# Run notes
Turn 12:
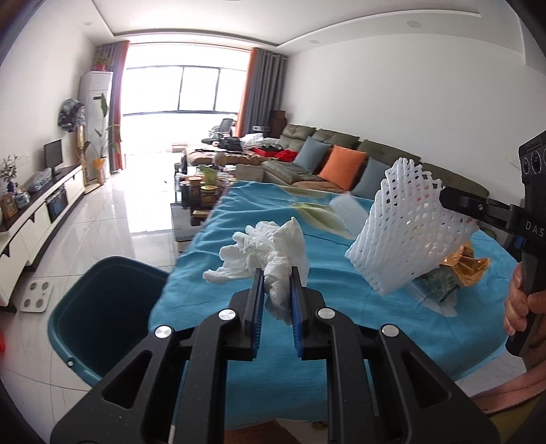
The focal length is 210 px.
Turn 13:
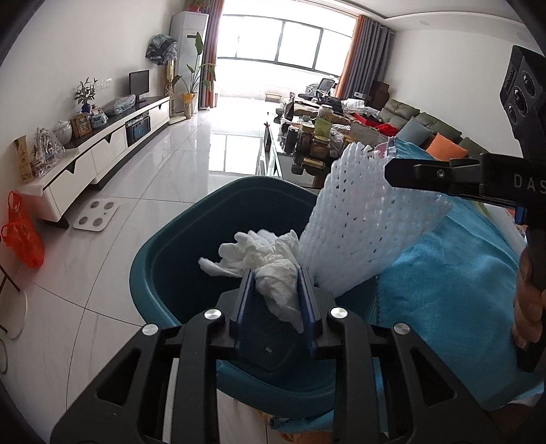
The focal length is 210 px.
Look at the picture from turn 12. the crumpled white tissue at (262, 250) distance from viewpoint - 0.14 m
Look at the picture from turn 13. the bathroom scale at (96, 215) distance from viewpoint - 0.93 m
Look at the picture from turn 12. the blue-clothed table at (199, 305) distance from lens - 0.17 m
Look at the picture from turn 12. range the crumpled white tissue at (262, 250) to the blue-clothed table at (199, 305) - 0.09 m
